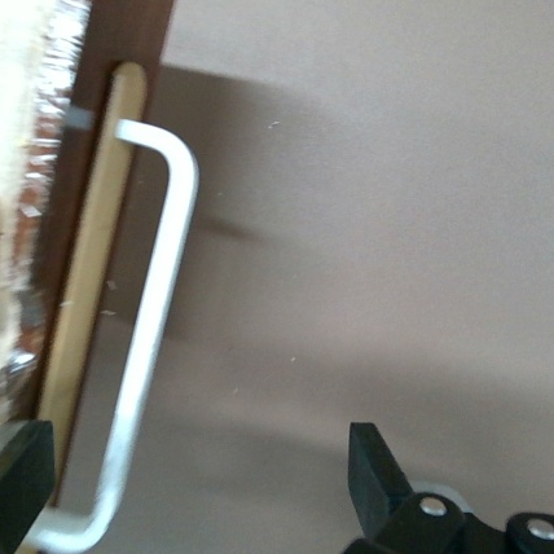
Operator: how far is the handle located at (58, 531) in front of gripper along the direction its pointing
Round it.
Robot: 0.02m
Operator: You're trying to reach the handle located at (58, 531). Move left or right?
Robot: left
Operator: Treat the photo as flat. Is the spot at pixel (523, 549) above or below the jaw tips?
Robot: below
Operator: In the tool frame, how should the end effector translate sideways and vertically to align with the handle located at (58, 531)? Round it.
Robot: left 0.06m, down 0.05m
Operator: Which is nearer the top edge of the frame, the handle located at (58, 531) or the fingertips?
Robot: the fingertips
